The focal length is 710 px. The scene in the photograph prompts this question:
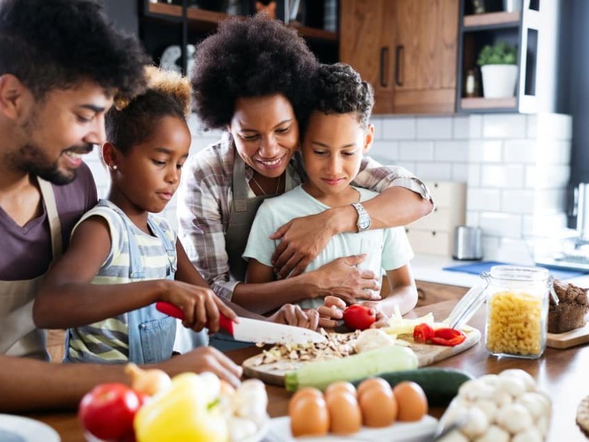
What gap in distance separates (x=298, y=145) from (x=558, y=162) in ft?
6.54

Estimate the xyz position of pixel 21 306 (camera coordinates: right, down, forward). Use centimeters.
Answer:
(-57, 18, 149)

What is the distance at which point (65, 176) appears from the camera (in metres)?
1.36

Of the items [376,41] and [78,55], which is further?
[376,41]

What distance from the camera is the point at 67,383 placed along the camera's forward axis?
1.13 meters

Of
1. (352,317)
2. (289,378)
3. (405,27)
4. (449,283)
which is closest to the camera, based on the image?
(289,378)

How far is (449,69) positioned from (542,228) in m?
0.89

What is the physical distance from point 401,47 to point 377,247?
1865mm

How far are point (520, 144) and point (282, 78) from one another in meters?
1.92

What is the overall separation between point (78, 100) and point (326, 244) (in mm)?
850

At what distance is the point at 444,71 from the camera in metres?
3.45

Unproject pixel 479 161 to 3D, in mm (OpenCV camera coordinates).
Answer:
(926, -297, 3572)

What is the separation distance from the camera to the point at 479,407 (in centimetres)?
98

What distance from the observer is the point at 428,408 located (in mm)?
1161

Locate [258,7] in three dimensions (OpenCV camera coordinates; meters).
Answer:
(-0.17, -1.02, 3.41)

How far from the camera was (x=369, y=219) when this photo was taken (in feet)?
6.48

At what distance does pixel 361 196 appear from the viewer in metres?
2.11

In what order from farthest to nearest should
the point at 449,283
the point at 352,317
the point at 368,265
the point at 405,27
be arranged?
the point at 405,27 > the point at 449,283 > the point at 368,265 > the point at 352,317

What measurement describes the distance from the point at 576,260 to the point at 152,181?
2.18 metres

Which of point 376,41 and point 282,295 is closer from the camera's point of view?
point 282,295

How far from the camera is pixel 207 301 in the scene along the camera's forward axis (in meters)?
1.21

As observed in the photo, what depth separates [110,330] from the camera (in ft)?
4.94

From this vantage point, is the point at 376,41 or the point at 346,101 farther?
the point at 376,41
